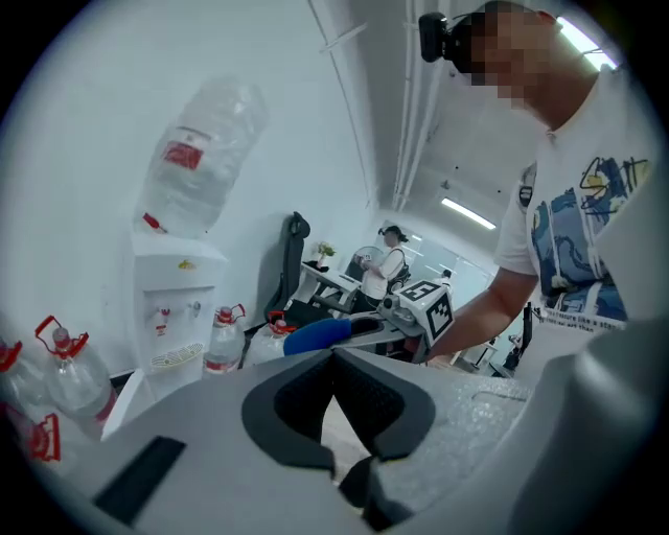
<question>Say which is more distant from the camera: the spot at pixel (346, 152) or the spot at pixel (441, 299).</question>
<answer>the spot at pixel (346, 152)</answer>
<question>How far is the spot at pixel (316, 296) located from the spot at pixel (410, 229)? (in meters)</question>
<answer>about 3.97 m</answer>
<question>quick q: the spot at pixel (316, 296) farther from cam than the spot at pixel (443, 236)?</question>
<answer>no</answer>
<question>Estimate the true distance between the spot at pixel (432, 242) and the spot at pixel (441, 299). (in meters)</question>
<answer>about 4.46 m</answer>
